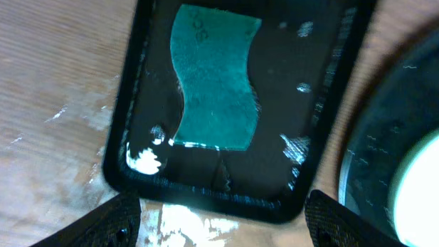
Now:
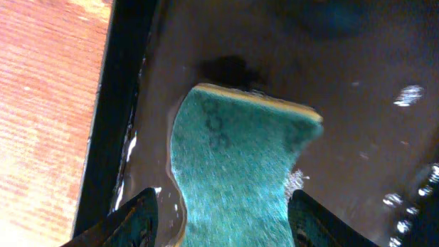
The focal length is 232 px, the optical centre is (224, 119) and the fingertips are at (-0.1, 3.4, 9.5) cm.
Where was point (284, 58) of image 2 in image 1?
out of view
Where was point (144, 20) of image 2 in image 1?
out of view
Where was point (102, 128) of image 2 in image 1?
[132, 39]
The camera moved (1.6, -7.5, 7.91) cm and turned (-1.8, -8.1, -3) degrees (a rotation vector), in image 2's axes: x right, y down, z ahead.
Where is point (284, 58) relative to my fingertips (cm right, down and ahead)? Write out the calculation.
In image 1: out of view, so can't triangulate
Depth by eye ≈ 12.3 cm
Right of the camera = (x - centre x) × depth / focal length = (284 - 224) × 12.3 / 232 = 3.2 cm
Down from the camera = (y - centre y) × depth / focal length = (58 - 119) × 12.3 / 232 = -3.2 cm
From the fingertips = (right, down, depth) - fingertips = (3.2, -3.2, 12.3) - (-0.1, 3.4, 9.5) = (3.3, -6.6, 2.8) cm
Is that point where the fingertips would close? no
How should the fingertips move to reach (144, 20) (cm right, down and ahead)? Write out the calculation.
In image 1: out of view, so can't triangulate
Depth by eye ≈ 11.3 cm
Right of the camera = (x - centre x) × depth / focal length = (144 - 224) × 11.3 / 232 = -3.9 cm
Down from the camera = (y - centre y) × depth / focal length = (20 - 119) × 11.3 / 232 = -4.8 cm
From the fingertips = (right, down, depth) - fingertips = (-3.9, -4.8, 11.3) - (-0.1, 3.4, 9.5) = (-3.8, -8.2, 1.8) cm
Is that point where the fingertips would close? no
